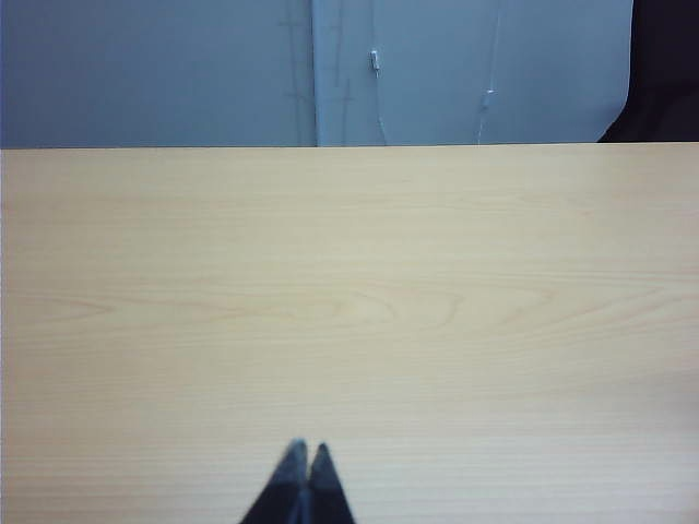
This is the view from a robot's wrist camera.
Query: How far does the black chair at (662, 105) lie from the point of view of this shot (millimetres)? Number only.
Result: 1578
